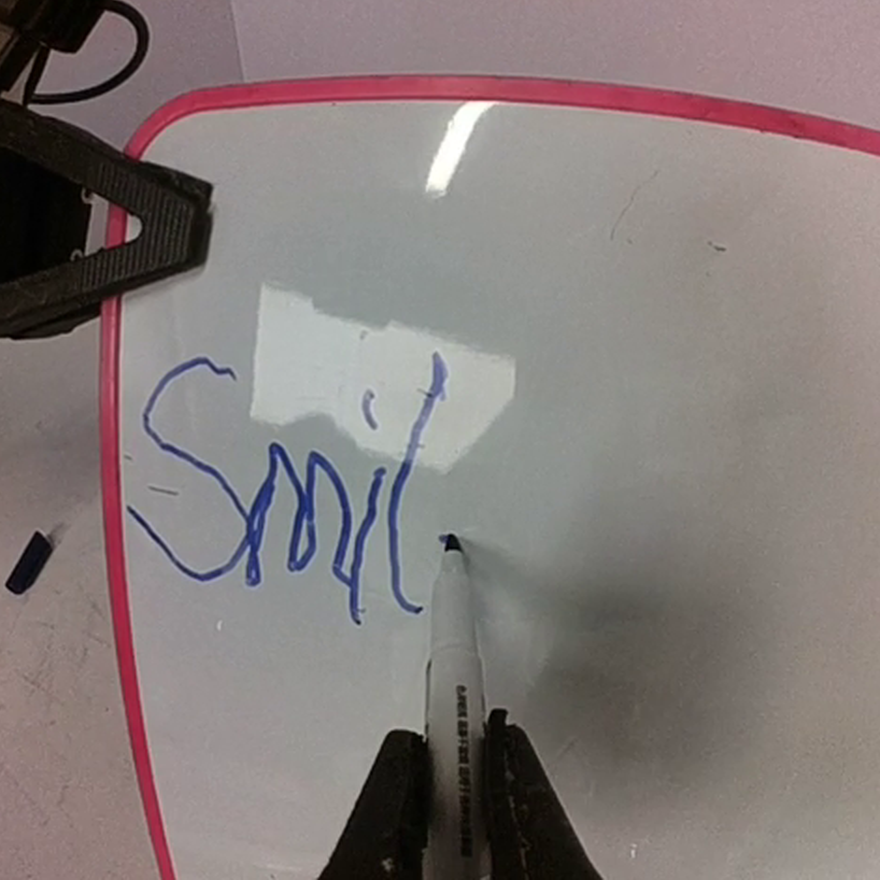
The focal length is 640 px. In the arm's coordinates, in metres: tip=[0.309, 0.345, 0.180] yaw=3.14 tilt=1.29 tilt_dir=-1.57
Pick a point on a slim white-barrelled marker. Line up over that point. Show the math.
Slim white-barrelled marker: pixel (456, 658)
Going straight down, the gripper lands at: (465, 754)
Offset right in the picture ≈ -0.001 m
Offset up in the picture ≈ 0.018 m
Picture right, in the arm's axes = (cos(yaw), sin(yaw)) = (cos(3.14), sin(3.14)) = (-1.000, 0.002)
Picture up, in the arm's axes = (-sin(yaw), cos(yaw)) = (-0.002, -1.000)
Move = offset right × picture right + offset up × picture up = -0.001 × (-1.000, 0.002) + 0.018 × (-0.002, -1.000) = (0.001, -0.018) m
Target = tip + move = (0.309, 0.345) + (0.001, -0.018) = (0.310, 0.327) m
Length of the move = √(0.001² + (-0.018)²) = 0.018 m
Lined up before the move (within 0.02 m)? 0.018 < 0.02, so yes
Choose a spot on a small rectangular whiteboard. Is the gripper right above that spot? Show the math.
Small rectangular whiteboard: pixel (765, 357)
Going straight down, the gripper lands at: (465, 754)
Offset right in the picture ≈ 0.066 m
Offset up in the picture ≈ 0.067 m
Picture right, in the arm's axes = (cos(yaw), sin(yaw)) = (cos(3.14), sin(3.14)) = (-1.000, 0.002)
Picture up, in the arm's axes = (-sin(yaw), cos(yaw)) = (-0.002, -1.000)
Move = offset right × picture right + offset up × picture up = 0.066 × (-1.000, 0.002) + 0.067 × (-0.002, -1.000) = (-0.066, -0.067) m
Target = tip + move = (0.309, 0.345) + (-0.066, -0.067) = (0.243, 0.278) m
Length of the move = √((-0.066)² + (-0.067)²) = 0.094 m
Lined up (within 0.02 m)? 0.094 ≥ 0.02, so no
